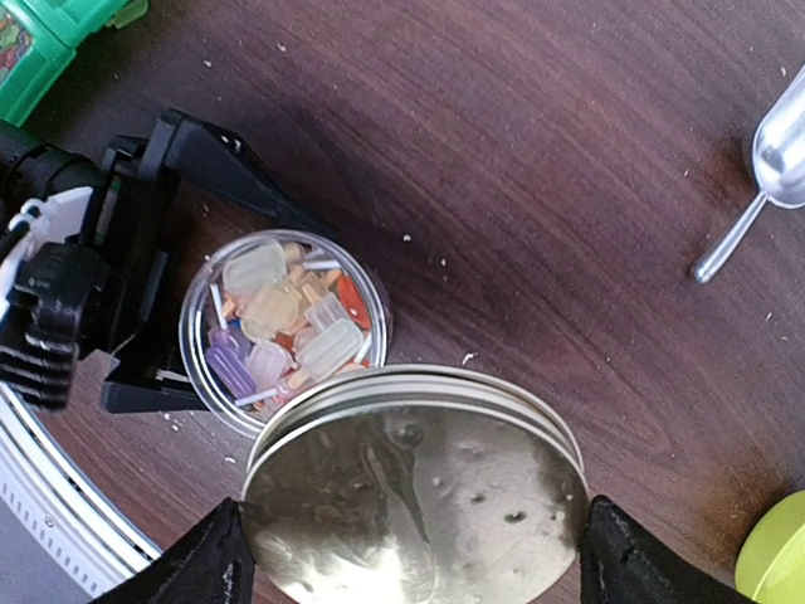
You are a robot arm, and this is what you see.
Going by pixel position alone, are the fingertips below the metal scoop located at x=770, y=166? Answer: Yes.
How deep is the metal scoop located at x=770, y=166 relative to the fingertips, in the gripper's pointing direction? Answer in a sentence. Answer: Projected onto the approach axis, the distance from the fingertips to the metal scoop located at x=770, y=166 comes to 4.7 inches.
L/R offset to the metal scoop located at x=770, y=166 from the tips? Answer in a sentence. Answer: The left/right gap between the gripper fingers and the metal scoop located at x=770, y=166 measures 7.7 inches right.
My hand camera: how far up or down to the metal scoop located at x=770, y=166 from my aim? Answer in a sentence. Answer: In the gripper's frame, the metal scoop located at x=770, y=166 sits relative to its pointing line, up or down, at 3.4 inches up.
